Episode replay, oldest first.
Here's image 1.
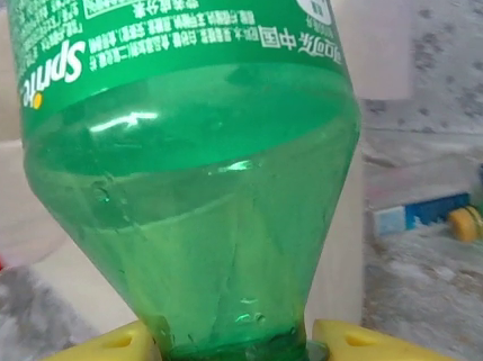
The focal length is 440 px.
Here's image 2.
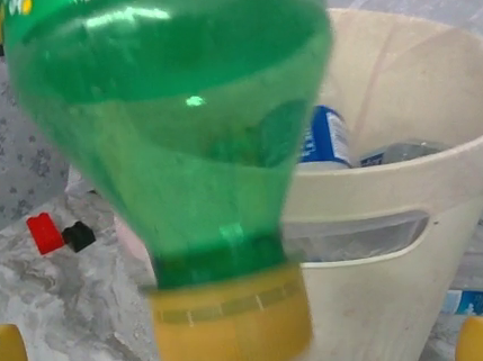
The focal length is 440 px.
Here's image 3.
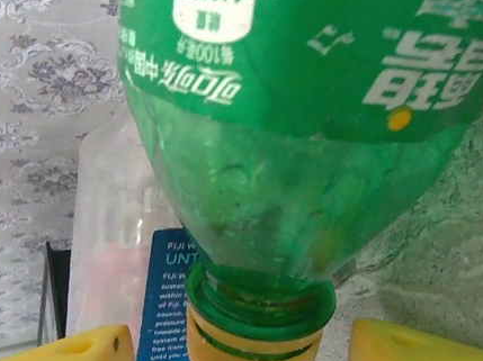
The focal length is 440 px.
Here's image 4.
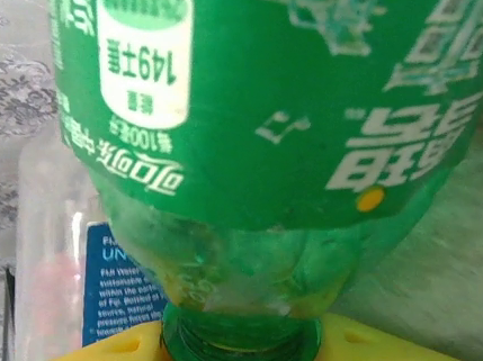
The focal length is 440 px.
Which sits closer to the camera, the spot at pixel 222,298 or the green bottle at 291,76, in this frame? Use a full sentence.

Between the green bottle at 291,76 and the spot at pixel 222,298, the nearer to the camera turns out to be the green bottle at 291,76.

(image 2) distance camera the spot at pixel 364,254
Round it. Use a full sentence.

The range from the camera to the spot at pixel 364,254 is 21 cm.

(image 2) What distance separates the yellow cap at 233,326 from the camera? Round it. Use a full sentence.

In camera coordinates, the yellow cap at 233,326 has a depth of 8 cm.

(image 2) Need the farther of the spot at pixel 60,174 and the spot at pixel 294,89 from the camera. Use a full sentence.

Between the spot at pixel 60,174 and the spot at pixel 294,89, the one lying at greater depth is the spot at pixel 60,174.

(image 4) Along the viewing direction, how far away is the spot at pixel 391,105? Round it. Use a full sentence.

From the look of it, the spot at pixel 391,105 is 5 cm from the camera.

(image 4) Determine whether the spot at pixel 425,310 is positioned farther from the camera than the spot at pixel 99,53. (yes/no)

yes

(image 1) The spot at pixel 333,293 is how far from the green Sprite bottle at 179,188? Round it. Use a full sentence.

Measured in 3D, the distance from the green Sprite bottle at 179,188 to the spot at pixel 333,293 is 24 cm.

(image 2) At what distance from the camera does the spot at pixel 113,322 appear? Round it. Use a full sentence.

The z-distance from the camera to the spot at pixel 113,322 is 49 cm.

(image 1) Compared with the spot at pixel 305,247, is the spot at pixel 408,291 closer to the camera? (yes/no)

no

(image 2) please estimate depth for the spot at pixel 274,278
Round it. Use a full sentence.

Looking through the camera, the spot at pixel 274,278 is about 8 cm away.

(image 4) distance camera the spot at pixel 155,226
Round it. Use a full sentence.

From the lens, the spot at pixel 155,226 is about 6 cm away.

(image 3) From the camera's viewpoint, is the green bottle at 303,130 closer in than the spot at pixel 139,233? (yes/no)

yes

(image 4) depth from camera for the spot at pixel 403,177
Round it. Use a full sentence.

Measured from the camera, the spot at pixel 403,177 is 6 cm away.

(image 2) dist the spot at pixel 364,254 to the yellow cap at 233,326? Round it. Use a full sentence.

The 3D distance between the spot at pixel 364,254 and the yellow cap at 233,326 comes to 14 cm.

